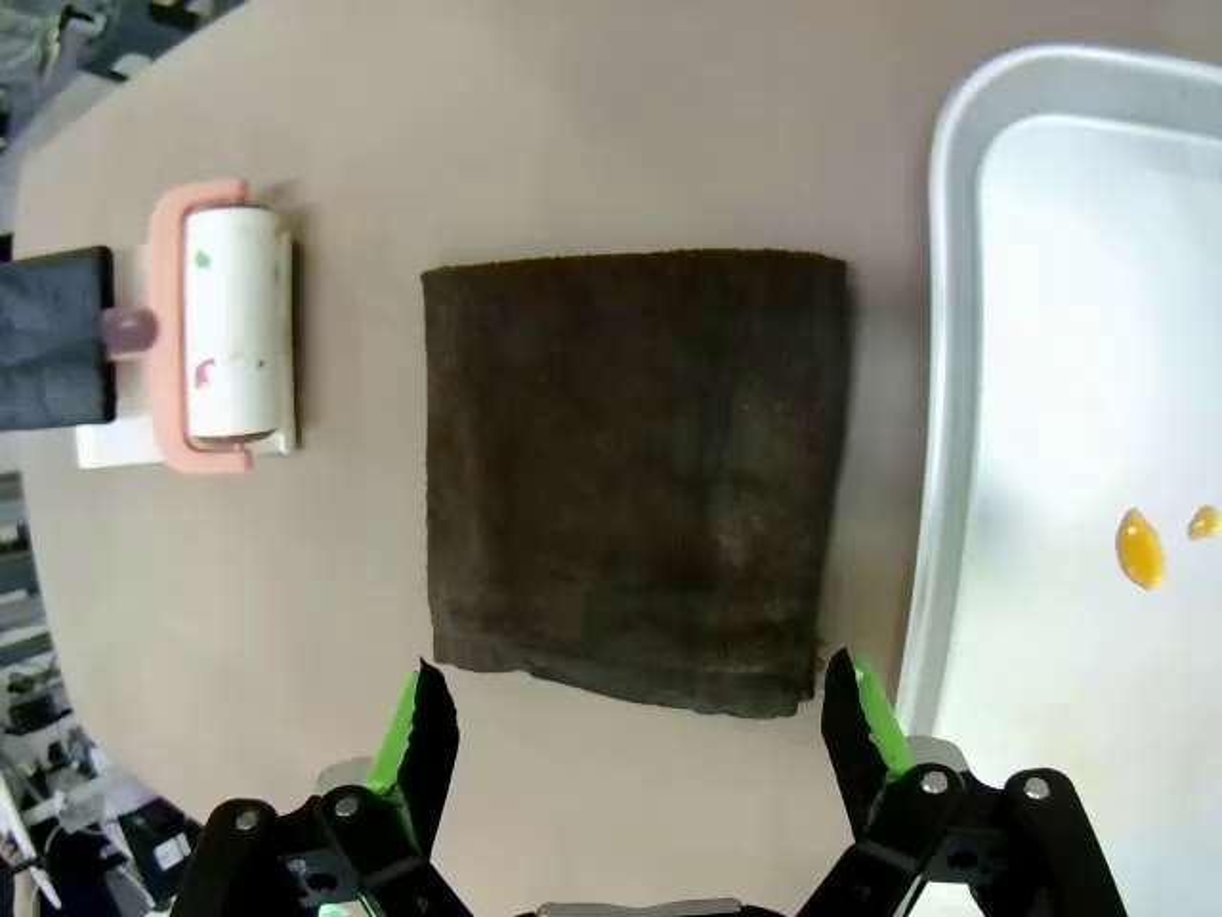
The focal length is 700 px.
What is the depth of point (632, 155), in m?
0.23
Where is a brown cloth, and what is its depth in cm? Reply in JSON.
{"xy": [638, 409], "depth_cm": 23.8}
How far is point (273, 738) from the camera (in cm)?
38.2
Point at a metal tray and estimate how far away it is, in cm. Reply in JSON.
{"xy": [1075, 172], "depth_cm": 17.3}
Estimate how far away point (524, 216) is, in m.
0.26
